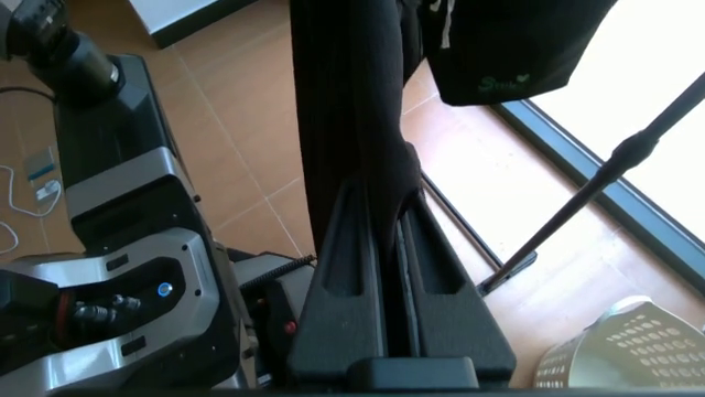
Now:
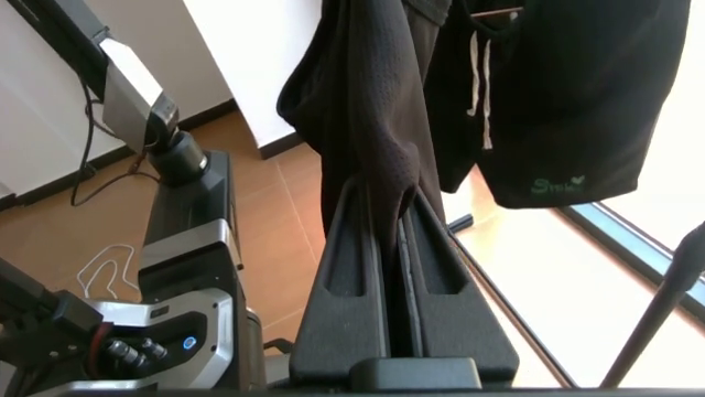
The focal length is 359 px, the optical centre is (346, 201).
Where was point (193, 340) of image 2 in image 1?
[168, 285]
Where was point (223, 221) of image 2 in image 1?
[164, 149]
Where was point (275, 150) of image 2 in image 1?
[174, 37]
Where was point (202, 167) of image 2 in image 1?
[114, 80]
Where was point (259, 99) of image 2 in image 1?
out of view
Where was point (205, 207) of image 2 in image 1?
[134, 133]
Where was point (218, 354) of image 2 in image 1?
[204, 297]
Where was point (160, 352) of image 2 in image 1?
[133, 304]
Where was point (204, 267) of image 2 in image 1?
[156, 205]
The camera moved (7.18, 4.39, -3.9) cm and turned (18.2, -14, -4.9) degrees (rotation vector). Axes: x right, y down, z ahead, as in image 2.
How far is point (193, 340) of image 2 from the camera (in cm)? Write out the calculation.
Match in image 1: (168, 285)
Lens distortion: small
With the camera's turn undone = (168, 285) rotated by (-18.2, 14, 4.9) degrees = (242, 392)
Shift in y = 392 - 340 = 52 px
Pixels from centre = 392 - 201 = 191 px
Depth = (focal length * move down - pixels from centre * move ahead) / shift = (359 * 4.39 - 191 * (-3.9)) / 52 = (1576.01 - (-744.9)) / 52 = 2320.91 / 52 = 44.6 cm
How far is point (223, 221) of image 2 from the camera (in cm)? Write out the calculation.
Match in image 1: (164, 149)
Lens distortion: small
With the camera's turn undone = (164, 149) rotated by (-18.2, 14, 4.9) degrees = (264, 253)
Shift in x = 264 - 223 = 41 px
Pixels from centre = 264 - 346 = -82 px
Depth = (focal length * move right - pixels from centre * move ahead) / shift = (359 * 7.18 - (-82) * (-3.9)) / 41 = (2577.62 - 319.8) / 41 = 2257.82 / 41 = 55.1 cm
